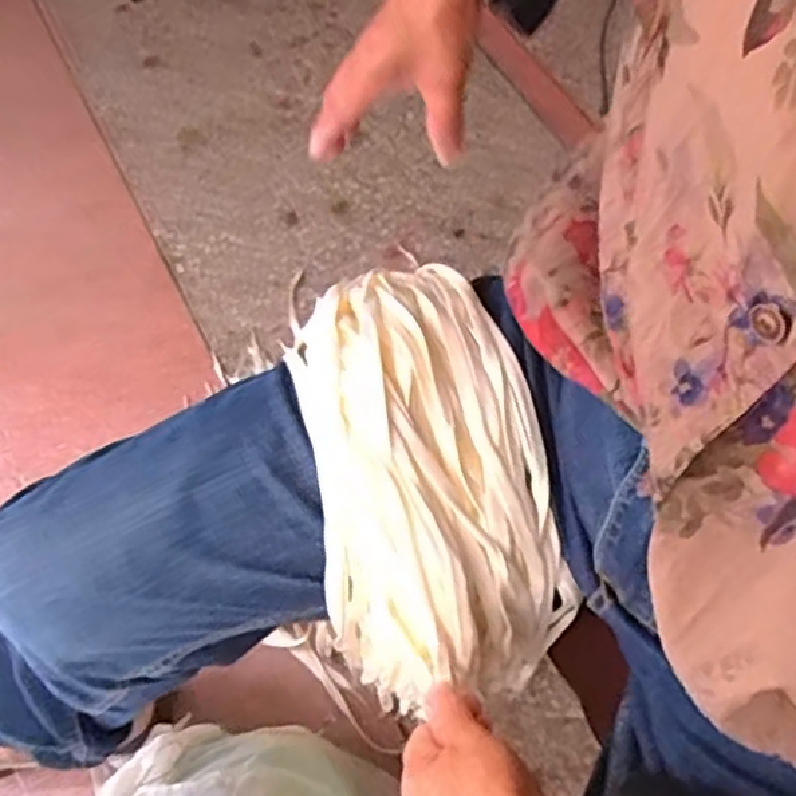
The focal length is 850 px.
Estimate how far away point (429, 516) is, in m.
0.39
